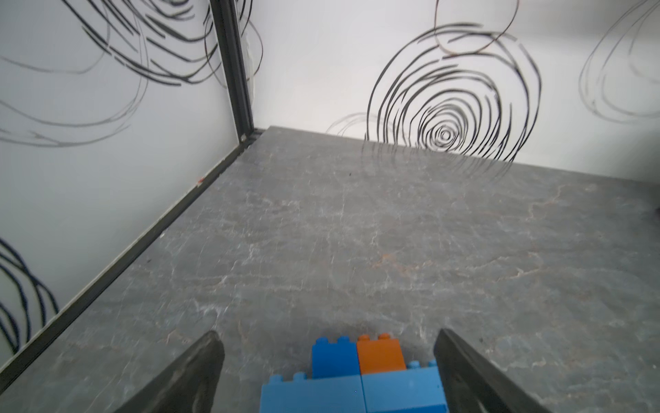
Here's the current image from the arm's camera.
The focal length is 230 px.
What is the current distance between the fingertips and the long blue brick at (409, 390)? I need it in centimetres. 9.4 cm
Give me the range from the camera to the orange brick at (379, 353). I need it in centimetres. 16.2 cm
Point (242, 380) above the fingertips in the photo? no
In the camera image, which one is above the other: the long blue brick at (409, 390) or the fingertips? the fingertips
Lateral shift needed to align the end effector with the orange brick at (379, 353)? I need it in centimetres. right 3.7 cm
